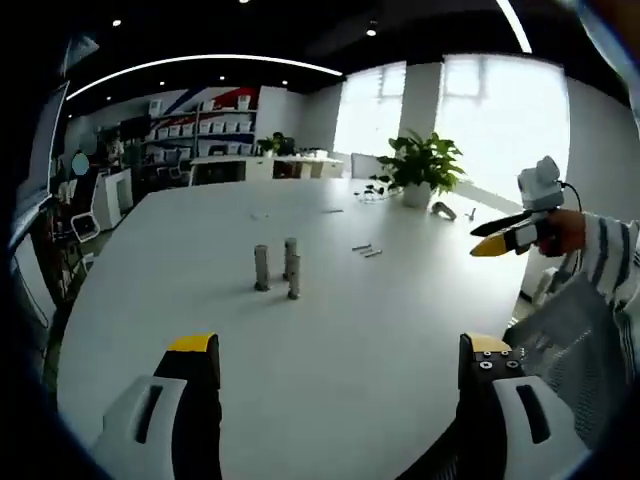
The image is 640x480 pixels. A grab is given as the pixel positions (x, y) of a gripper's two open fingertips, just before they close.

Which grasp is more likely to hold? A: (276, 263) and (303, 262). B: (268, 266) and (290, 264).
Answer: A

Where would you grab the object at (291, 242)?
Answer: [[277, 269], [305, 267]]

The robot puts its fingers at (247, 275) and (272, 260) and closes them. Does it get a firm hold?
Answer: Yes

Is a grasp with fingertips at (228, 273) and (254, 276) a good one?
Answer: No

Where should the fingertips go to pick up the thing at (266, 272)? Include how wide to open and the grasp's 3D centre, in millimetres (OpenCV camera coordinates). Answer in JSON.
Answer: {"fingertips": [[247, 270], [277, 269]], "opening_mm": 39, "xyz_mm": [-93, 32, 258]}

